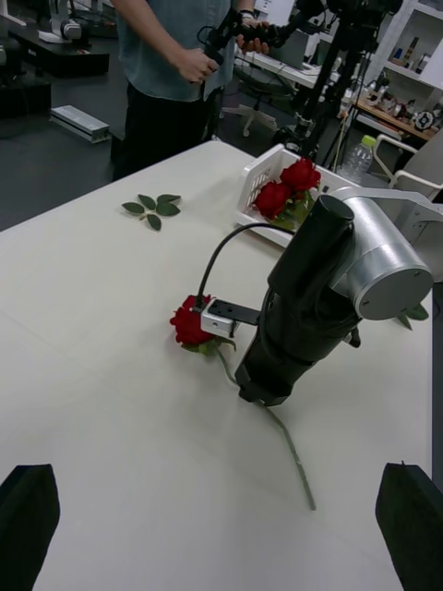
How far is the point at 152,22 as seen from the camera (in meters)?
1.013

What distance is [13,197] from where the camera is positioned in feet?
6.044

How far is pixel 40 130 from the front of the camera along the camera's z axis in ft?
7.867

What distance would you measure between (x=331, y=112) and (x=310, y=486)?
0.999 m

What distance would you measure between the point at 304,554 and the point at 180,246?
50.5cm

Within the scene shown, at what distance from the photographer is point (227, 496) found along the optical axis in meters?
0.388

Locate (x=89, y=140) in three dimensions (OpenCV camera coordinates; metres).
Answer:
(-0.892, -1.069, 2.478)

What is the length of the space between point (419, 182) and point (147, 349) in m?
1.696

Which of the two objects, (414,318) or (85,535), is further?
(414,318)

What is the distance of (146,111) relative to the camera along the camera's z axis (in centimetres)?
127.9

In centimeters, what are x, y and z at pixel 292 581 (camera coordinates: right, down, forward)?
(7.1, 27.9, 34.9)

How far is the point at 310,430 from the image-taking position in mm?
476

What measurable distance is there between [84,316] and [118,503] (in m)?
0.248

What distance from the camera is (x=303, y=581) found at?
35.1 cm

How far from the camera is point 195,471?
0.397 m

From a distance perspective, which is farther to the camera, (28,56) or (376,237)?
(28,56)
